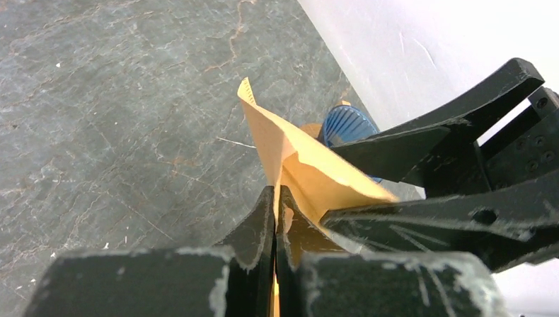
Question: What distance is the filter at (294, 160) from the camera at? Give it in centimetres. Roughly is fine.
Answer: Around 15 centimetres

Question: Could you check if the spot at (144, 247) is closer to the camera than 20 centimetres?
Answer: Nope

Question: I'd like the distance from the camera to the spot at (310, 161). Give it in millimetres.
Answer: Around 148 millimetres

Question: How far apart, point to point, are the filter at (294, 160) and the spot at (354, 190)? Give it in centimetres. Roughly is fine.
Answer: Around 4 centimetres

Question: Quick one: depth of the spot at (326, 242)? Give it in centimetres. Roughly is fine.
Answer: Around 8 centimetres

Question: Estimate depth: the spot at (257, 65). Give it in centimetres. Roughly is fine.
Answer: Around 57 centimetres

